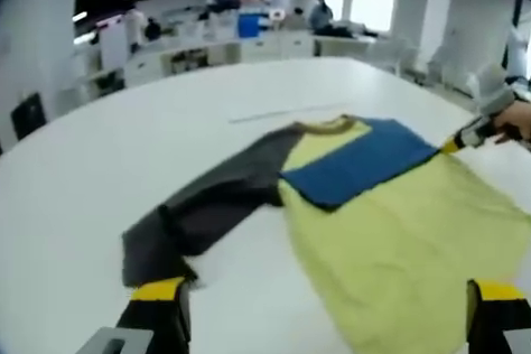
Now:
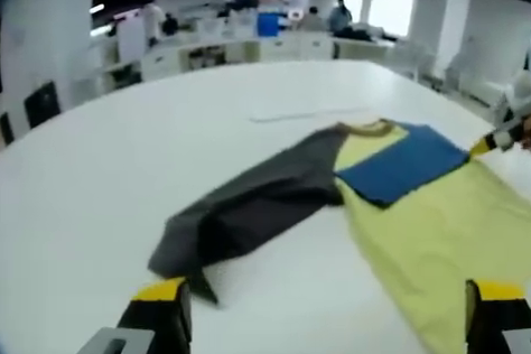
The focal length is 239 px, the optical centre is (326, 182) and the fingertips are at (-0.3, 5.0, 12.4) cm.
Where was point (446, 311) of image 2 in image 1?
[390, 327]
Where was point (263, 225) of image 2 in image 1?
[214, 227]
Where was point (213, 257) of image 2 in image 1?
[173, 259]
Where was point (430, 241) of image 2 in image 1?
[383, 246]
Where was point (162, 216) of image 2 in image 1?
[131, 219]
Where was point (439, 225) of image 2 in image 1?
[395, 228]
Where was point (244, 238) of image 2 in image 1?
[197, 240]
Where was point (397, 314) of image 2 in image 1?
[334, 330]
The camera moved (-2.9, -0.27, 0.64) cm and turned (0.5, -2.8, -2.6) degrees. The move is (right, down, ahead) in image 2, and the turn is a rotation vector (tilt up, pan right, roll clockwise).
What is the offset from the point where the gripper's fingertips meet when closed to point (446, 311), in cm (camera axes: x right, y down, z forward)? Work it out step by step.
In image 1: (390, 327)
Lens distortion: too large to triangulate
Depth ≈ 18.9 cm
Right of the camera ≈ 11.9 cm
Down from the camera ≈ 12.9 cm
Offset = (right, down, depth) - fingertips = (11.9, 12.9, 18.9) - (-0.3, 5.0, 12.4) = (12.2, 7.9, 6.5) cm
If I closed now, would that point be between the fingertips? no
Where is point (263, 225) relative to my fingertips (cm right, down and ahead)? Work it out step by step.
In image 1: (214, 227)
Lens distortion: too large to triangulate
Depth ≈ 25.6 cm
Right of the camera ≈ -7.0 cm
Down from the camera ≈ 4.8 cm
Offset = (right, down, depth) - fingertips = (-7.0, 4.8, 25.6) - (-0.3, 5.0, 12.4) = (-6.7, -0.2, 13.2) cm
If I closed now, would that point be between the fingertips? no
